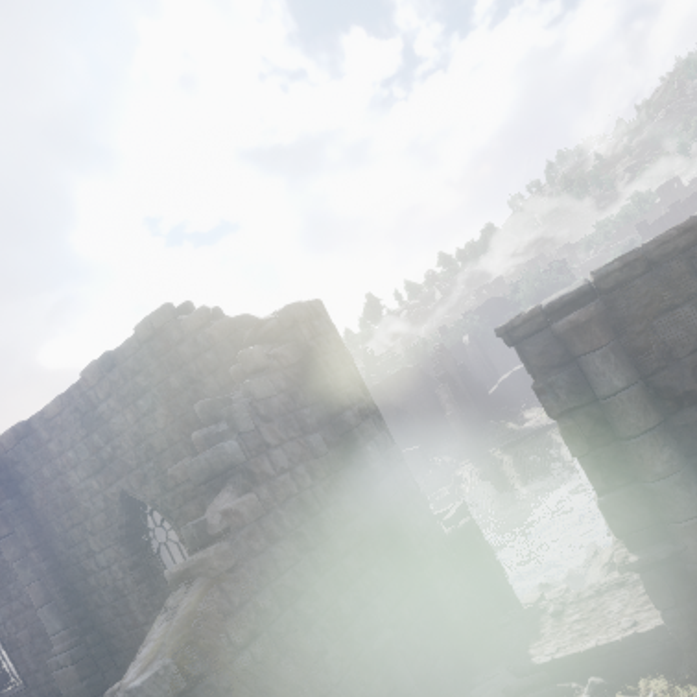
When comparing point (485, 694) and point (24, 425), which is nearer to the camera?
point (485, 694)

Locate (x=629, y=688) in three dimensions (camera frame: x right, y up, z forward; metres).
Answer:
(4.01, -4.86, 7.68)

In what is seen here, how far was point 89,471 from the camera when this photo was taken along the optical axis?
14191 mm

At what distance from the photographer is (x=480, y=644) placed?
10473 mm

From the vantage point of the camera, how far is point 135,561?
1396 cm

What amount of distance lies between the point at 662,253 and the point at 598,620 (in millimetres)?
5966

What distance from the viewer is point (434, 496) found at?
36.6 m

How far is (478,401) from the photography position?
49314mm

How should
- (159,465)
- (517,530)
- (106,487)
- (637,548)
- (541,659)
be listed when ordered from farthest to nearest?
(517,530) > (106,487) > (159,465) > (541,659) > (637,548)

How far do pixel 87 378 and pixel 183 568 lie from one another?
7667mm

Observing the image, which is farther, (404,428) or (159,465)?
(404,428)

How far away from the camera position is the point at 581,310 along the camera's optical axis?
7.54 meters

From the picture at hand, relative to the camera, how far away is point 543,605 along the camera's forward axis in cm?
1035

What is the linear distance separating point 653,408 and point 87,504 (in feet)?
41.9

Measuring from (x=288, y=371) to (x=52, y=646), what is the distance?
1168cm

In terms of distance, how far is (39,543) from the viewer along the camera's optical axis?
15.1m

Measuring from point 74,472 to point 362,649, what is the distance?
916cm

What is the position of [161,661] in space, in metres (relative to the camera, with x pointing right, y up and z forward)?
(-2.00, -3.36, 6.13)

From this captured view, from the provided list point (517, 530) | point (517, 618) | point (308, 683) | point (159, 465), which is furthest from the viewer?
point (517, 530)

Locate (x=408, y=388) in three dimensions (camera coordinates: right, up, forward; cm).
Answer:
(548, -380, 5268)

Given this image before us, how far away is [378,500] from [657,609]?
190 inches

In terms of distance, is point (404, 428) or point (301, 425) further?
point (404, 428)

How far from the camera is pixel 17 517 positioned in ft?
49.3
